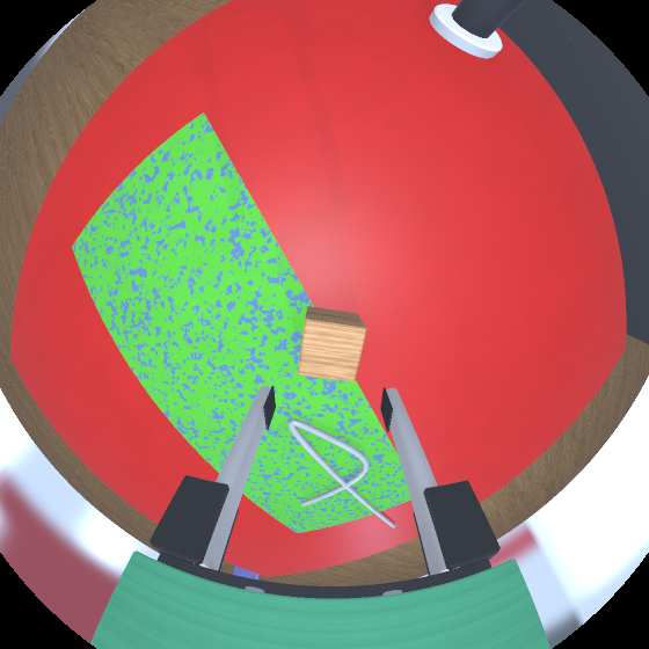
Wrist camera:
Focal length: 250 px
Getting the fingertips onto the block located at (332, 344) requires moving 0.1 in right, 1.1 in up and 0.9 in forward.
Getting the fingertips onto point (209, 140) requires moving 4.0 in left, 7.6 in up and 2.3 in forward.
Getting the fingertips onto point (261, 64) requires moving 2.4 in left, 10.9 in up and 2.4 in forward.
